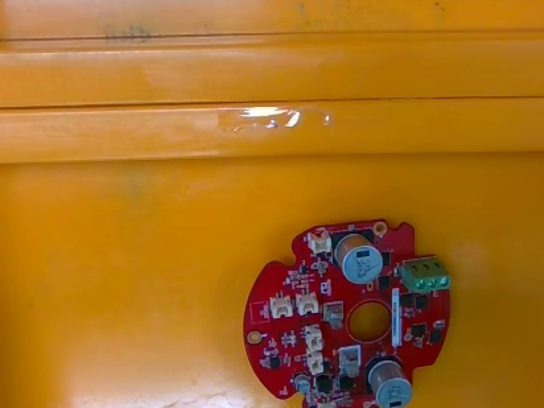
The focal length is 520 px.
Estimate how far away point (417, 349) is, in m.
0.234
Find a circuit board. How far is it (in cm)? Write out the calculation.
Location: (304, 326)
Edges: (245, 333), (449, 309)
Size in pixels = sqrt((449 - 245)^2 + (333 - 309)^2) = 205 px
True size ≈ 9.1 cm
Distance from the camera = focal length * true size / size in pixels = 520 * 9.1 / 205 = 23.1 cm
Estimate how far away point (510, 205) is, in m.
0.220
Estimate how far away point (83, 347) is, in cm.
23.7
